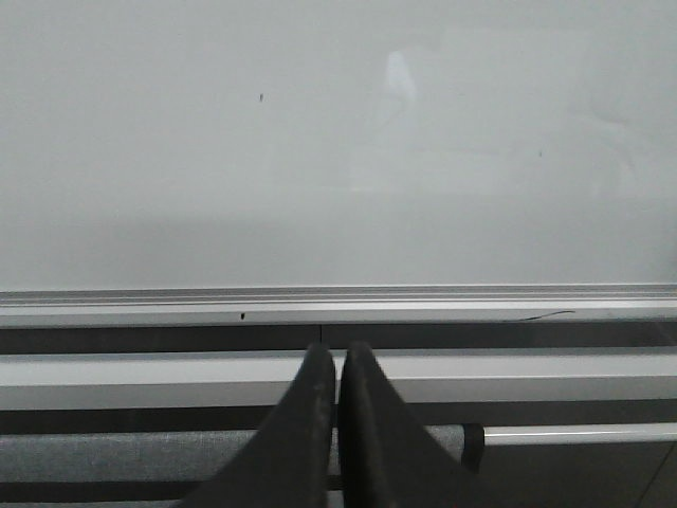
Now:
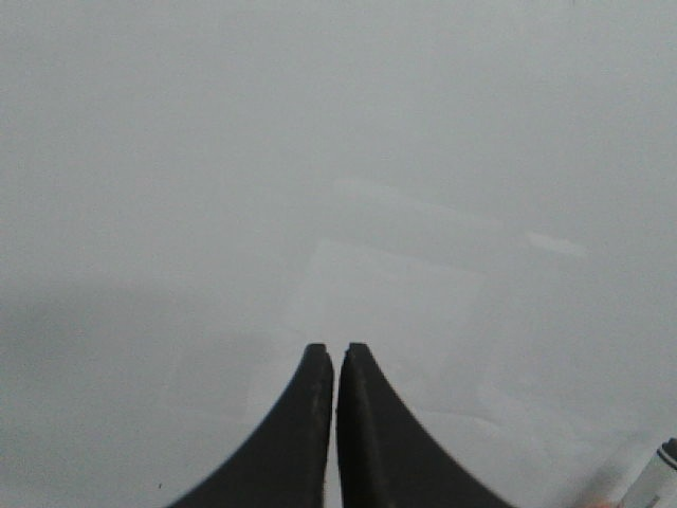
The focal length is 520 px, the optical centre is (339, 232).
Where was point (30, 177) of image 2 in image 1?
out of view
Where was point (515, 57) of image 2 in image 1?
out of view
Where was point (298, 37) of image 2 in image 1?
out of view
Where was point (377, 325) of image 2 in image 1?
out of view
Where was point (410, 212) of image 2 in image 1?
out of view
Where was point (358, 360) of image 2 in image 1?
on the gripper
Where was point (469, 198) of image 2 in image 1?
out of view
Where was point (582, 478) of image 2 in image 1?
out of view
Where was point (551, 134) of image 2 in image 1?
out of view
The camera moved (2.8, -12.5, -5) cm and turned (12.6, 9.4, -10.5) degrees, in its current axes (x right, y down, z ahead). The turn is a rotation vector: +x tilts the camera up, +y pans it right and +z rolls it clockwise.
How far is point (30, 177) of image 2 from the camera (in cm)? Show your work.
Match in image 1: out of view, so can't triangulate
Depth by eye ≈ 18.1 cm
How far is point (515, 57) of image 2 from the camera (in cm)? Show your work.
Match in image 1: out of view, so can't triangulate
Depth by eye ≈ 18.0 cm
